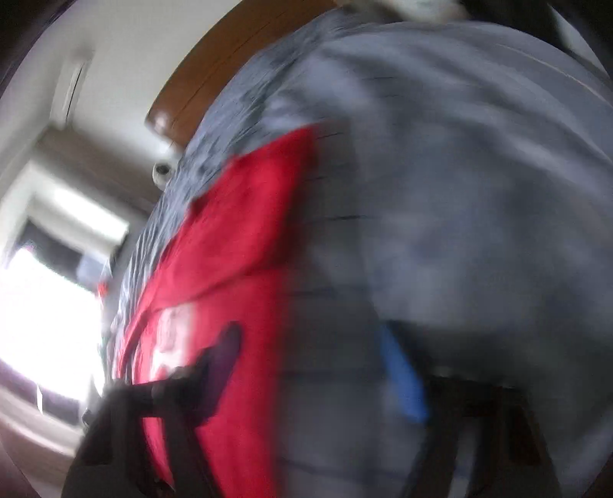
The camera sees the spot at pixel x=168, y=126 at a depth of 1471 mm.
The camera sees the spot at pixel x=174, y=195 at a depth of 813 mm.
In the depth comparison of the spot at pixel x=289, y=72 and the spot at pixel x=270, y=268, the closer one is the spot at pixel x=270, y=268.
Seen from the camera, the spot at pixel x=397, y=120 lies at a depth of 150 mm.
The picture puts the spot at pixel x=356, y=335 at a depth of 105 mm.
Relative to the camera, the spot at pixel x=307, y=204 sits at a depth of 178 mm.
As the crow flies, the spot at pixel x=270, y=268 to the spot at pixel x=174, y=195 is 877 mm.
